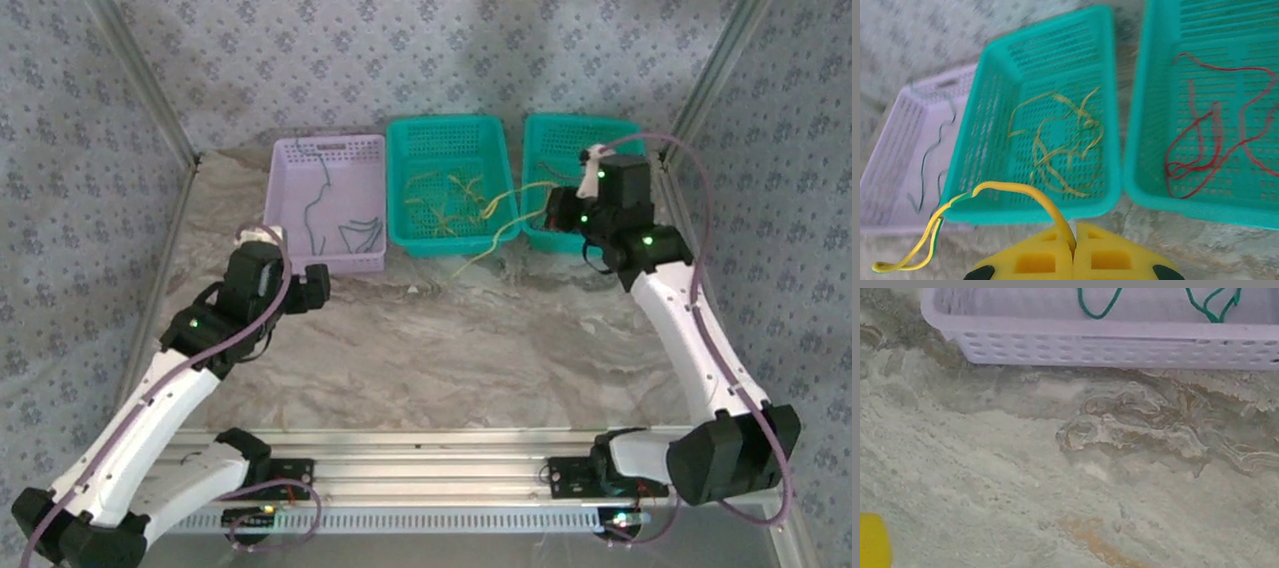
Question: What's the along-axis gap between the gripper tips and the purple basket at pixel (x=1126, y=344)?
A) 20.8 cm
B) 32.3 cm
Answer: A

Question: aligned with the purple basket at pixel (x=1126, y=344) within 3 cm?
A) No
B) Yes
Answer: A

